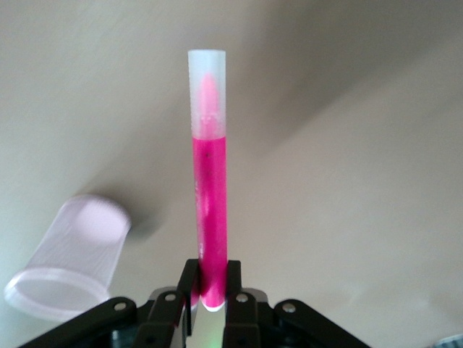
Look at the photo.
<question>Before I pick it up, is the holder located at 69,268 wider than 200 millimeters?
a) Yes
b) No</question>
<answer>b</answer>
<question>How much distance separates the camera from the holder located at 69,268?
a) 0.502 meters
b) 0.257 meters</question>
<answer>b</answer>
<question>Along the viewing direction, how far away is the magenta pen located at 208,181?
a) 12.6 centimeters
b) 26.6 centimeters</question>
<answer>a</answer>
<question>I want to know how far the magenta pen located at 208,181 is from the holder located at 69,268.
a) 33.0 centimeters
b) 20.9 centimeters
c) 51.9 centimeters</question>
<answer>b</answer>
